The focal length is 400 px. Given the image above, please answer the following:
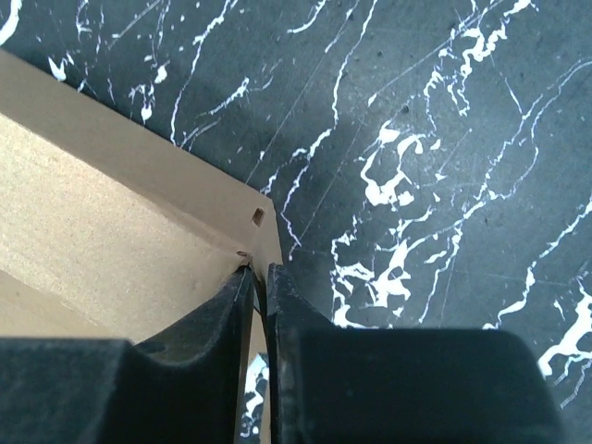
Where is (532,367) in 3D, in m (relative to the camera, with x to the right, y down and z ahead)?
(0.019, 0.012, 0.033)

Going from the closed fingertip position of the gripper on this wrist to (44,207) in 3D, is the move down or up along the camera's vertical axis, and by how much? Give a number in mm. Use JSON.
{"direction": "up", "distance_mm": 24}

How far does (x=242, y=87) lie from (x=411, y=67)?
0.09 metres

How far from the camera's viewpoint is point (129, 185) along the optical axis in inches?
5.15

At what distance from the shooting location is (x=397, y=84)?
0.657 feet

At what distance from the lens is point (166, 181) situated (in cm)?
15.2

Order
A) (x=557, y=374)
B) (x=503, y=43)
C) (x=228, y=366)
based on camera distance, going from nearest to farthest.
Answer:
(x=228, y=366) → (x=503, y=43) → (x=557, y=374)

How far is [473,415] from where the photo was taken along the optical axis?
3.0cm

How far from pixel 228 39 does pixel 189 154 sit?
6.2 centimetres

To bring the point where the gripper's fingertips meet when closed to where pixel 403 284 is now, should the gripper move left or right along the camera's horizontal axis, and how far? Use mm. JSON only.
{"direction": "right", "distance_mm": 73}

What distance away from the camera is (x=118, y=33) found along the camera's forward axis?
211mm

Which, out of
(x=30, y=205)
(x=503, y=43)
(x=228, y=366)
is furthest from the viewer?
(x=503, y=43)

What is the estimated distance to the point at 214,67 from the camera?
209 mm

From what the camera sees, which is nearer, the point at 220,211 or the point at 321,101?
the point at 220,211

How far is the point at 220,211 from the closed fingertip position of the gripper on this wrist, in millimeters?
28

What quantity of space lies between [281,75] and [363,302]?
130 mm

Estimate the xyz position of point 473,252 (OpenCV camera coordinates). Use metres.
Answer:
(0.093, 0.016, 0.214)

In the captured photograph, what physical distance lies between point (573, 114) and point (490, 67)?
1.77 inches

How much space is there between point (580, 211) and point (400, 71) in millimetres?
113

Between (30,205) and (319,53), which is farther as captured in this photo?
(319,53)

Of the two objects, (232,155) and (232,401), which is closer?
(232,401)

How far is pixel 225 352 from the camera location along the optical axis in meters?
0.08

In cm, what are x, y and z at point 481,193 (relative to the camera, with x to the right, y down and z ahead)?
(9.4, -1.4, 20.7)

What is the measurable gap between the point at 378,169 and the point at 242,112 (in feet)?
0.25

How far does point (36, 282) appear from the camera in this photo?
13.7 cm

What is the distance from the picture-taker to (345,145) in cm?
21.0

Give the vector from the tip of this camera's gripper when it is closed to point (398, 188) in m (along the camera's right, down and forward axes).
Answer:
(0.067, -0.037, 0.063)
